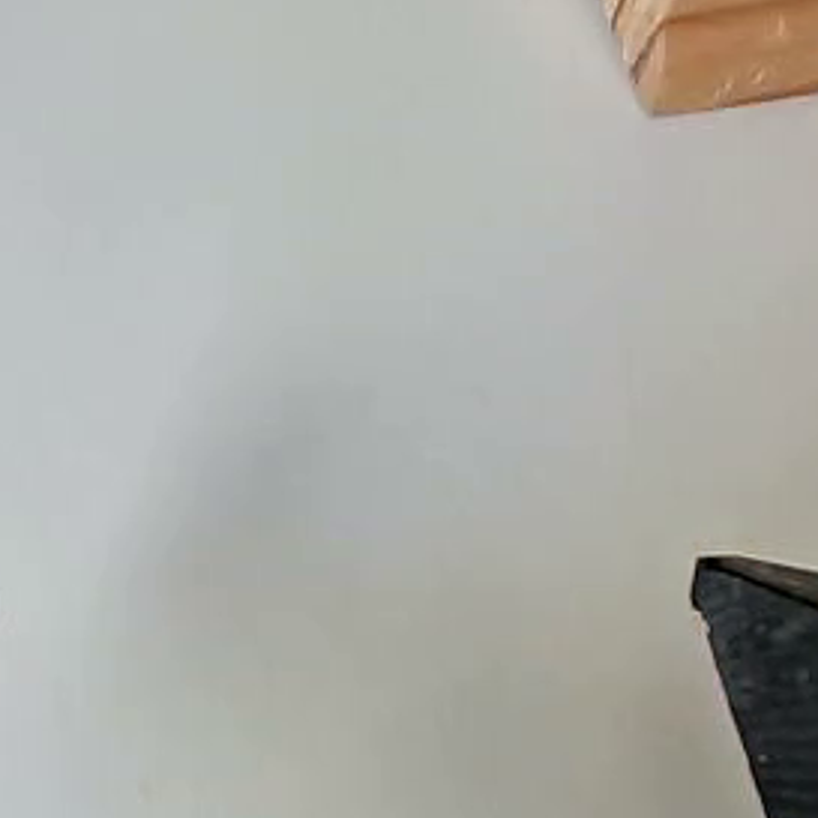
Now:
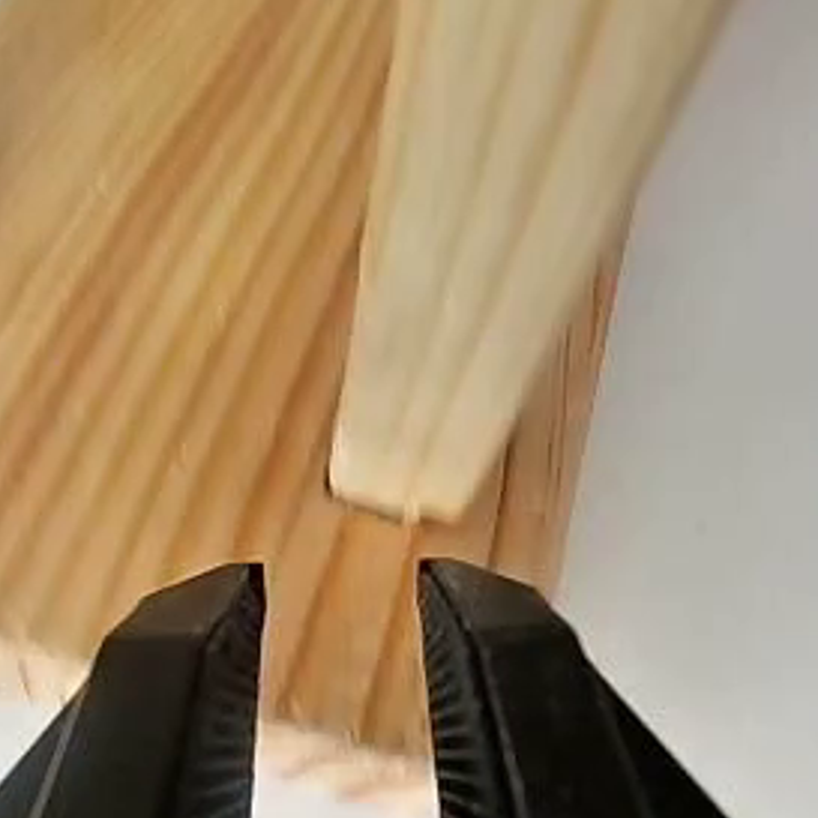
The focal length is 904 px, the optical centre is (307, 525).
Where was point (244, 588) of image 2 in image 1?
on the gripper
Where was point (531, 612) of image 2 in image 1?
on the gripper
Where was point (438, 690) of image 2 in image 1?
on the gripper
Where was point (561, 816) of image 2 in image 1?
on the gripper
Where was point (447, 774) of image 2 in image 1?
on the gripper
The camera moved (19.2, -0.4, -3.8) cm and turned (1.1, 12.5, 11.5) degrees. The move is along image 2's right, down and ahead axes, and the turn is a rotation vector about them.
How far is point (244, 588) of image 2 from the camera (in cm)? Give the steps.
Match in image 1: it moves with the camera, so can't triangulate
Estimated depth: about 8.9 cm
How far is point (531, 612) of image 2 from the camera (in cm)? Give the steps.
Match in image 1: it moves with the camera, so can't triangulate
Estimated depth: about 7.8 cm
